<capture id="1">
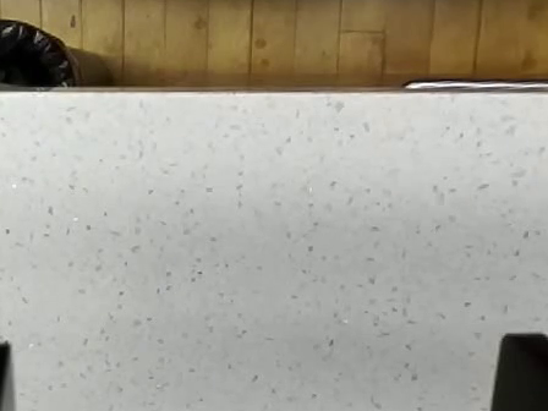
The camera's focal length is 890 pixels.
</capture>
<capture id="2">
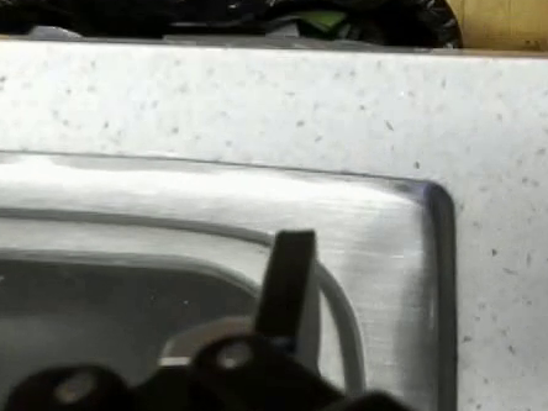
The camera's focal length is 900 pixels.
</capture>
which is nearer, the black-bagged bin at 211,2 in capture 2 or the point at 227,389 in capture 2 the point at 227,389 in capture 2
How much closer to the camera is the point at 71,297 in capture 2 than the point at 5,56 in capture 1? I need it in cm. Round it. 38 cm
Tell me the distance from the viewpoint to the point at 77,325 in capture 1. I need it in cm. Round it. around 43 cm
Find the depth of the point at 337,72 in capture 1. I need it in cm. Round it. around 128 cm
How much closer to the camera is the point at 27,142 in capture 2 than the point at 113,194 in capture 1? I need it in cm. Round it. 8 cm
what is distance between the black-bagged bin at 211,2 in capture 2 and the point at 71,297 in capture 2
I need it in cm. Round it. around 34 cm
